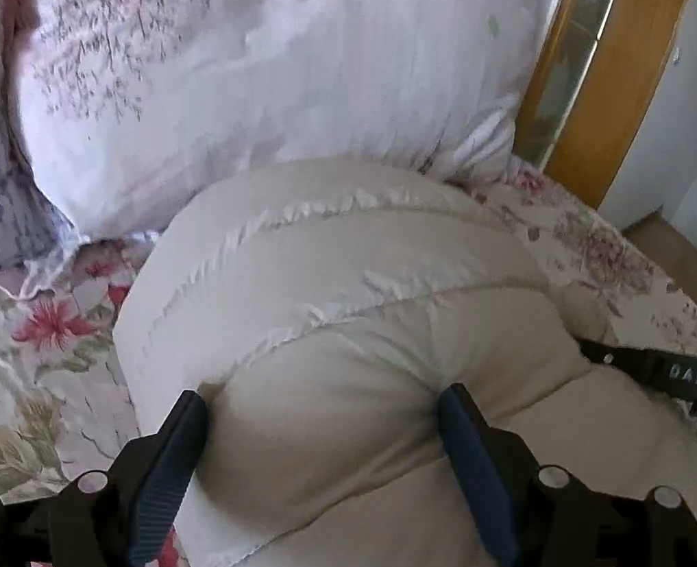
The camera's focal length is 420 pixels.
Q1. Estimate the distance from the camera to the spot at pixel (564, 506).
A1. The camera is 6.2 cm from the spot at pixel (564, 506).

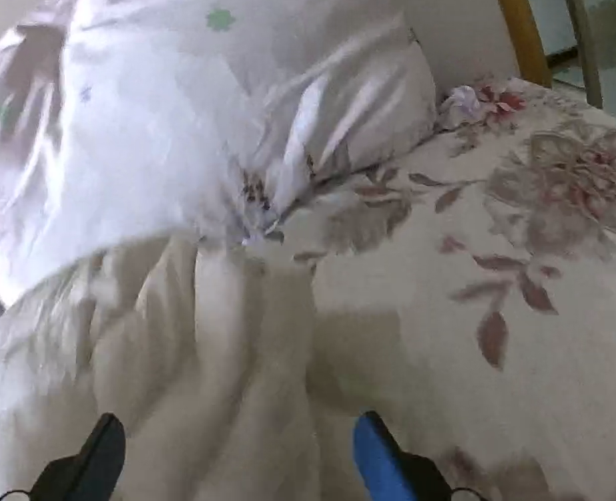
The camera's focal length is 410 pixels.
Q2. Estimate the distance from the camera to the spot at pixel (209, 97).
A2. The camera is 30.9 cm from the spot at pixel (209, 97).

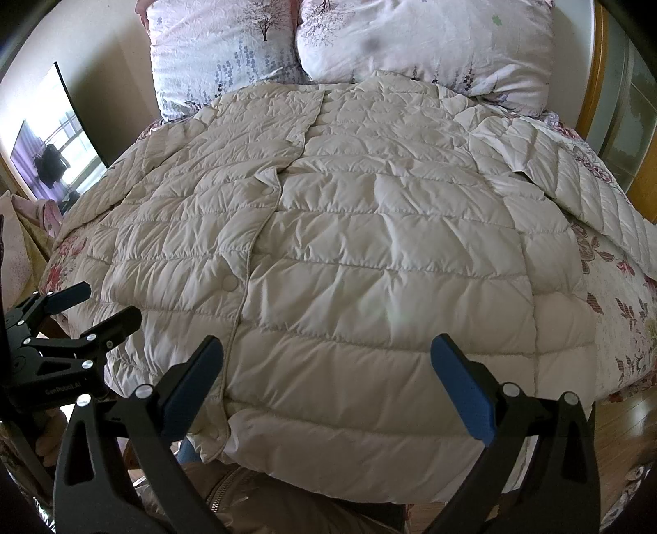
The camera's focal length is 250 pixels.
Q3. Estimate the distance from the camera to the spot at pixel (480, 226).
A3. The camera is 15.4 cm from the spot at pixel (480, 226).

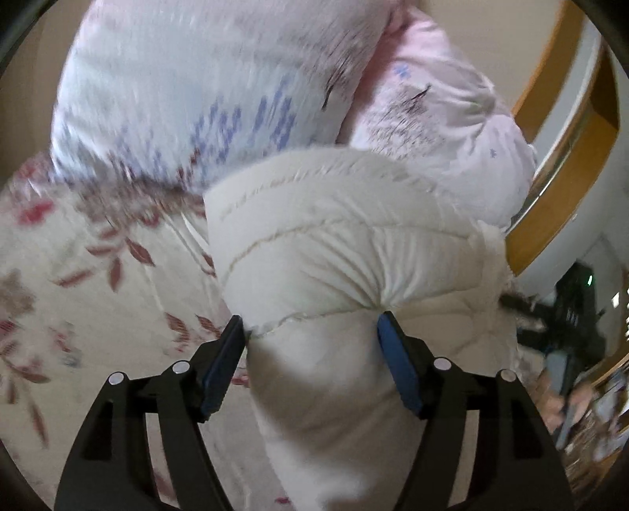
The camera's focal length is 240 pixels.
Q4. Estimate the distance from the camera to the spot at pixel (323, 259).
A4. The camera is 11.6 cm from the spot at pixel (323, 259).

